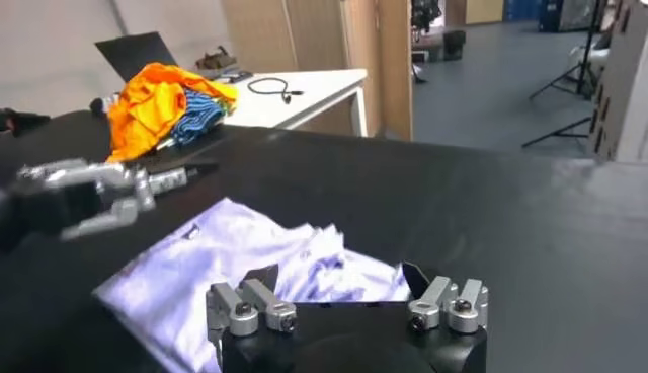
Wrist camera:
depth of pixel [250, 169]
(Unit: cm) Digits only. 62.1
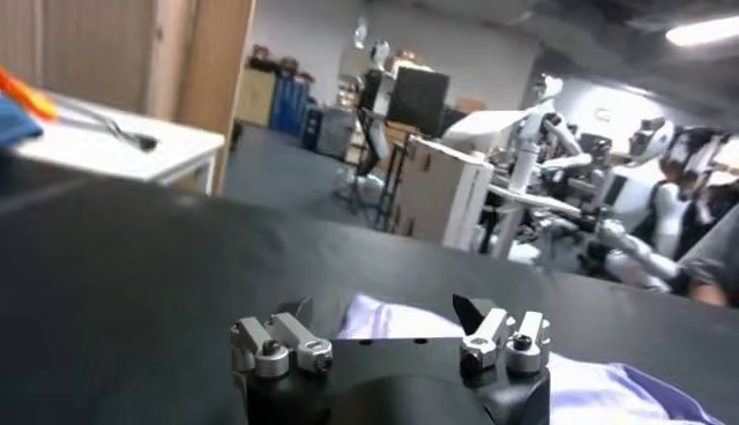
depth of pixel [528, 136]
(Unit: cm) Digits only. 279.1
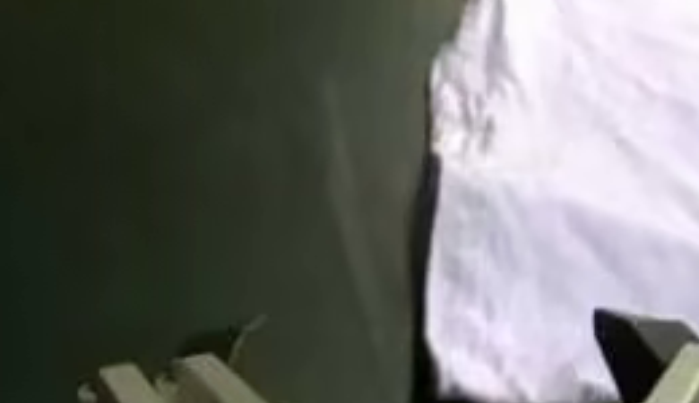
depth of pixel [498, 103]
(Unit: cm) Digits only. 35.7
